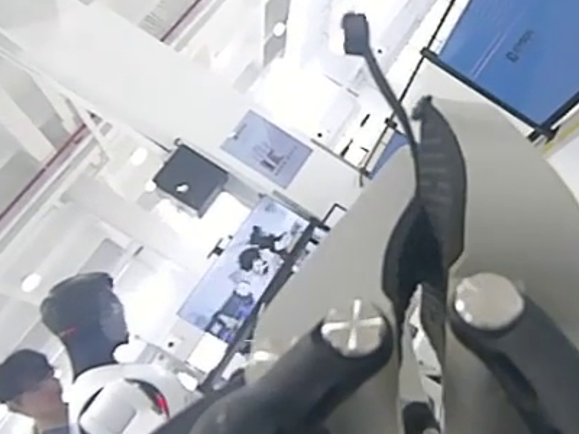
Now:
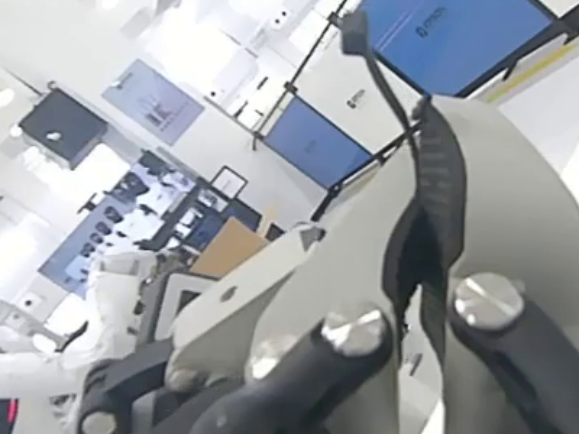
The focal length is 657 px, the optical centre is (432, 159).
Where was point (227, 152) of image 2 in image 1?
[337, 190]
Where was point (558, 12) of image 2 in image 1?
out of view
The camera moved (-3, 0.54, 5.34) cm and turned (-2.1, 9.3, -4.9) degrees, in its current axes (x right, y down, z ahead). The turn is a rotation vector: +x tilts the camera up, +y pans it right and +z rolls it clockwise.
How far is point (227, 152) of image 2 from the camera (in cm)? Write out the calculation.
In image 1: (337, 190)
Lens distortion: small
Without the rotation = (337, 190) rotated by (2.1, -9.3, 4.9) degrees = (223, 153)
Disparity in x = 223 − 227 = -4 px, too small to triangulate
Depth by eye ≈ 514.1 cm
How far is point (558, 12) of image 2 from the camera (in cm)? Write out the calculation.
In image 1: out of view, so can't triangulate
Depth by eye ≈ 323.4 cm
